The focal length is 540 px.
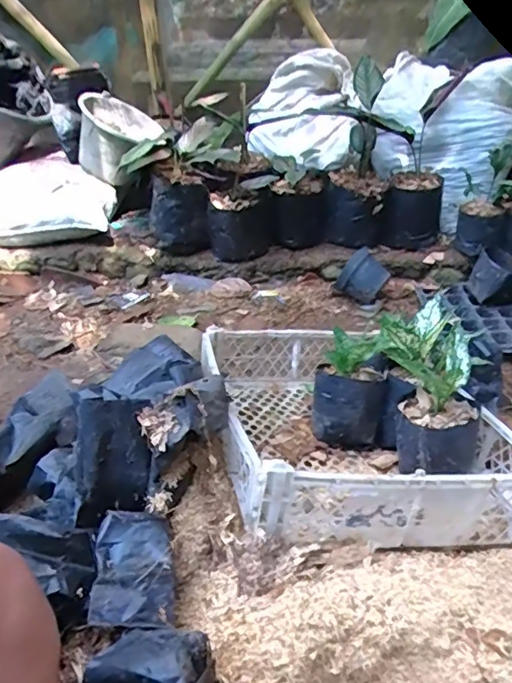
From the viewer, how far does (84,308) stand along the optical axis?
4.557ft

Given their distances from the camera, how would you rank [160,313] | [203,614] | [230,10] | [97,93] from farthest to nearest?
[230,10], [97,93], [160,313], [203,614]

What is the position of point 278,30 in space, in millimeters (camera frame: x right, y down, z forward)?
(103, -1417, 2458)

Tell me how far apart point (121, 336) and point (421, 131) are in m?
0.920

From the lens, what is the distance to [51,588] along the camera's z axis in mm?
592

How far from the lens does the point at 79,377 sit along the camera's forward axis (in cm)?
117.9

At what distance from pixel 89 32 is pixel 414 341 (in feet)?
5.662

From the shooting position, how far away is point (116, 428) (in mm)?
674

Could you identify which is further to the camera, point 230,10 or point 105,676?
point 230,10

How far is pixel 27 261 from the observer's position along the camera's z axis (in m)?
1.499

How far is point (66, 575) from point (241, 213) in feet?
3.165

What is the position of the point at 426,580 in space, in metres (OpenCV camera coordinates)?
(0.192, 0.270, 0.608)

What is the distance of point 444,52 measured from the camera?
4.906 feet

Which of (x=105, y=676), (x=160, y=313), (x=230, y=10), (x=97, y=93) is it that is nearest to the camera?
(x=105, y=676)

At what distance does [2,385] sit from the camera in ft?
3.802

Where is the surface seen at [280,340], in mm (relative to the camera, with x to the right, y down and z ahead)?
(49, -3, 1097)

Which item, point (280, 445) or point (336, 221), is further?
point (336, 221)

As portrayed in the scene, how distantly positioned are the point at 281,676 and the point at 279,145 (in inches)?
53.34

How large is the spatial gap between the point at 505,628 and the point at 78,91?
1522mm

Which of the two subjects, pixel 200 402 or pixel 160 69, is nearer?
pixel 200 402

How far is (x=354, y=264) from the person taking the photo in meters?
1.320

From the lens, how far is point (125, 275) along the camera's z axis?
1.441m

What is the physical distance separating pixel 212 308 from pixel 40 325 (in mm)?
430
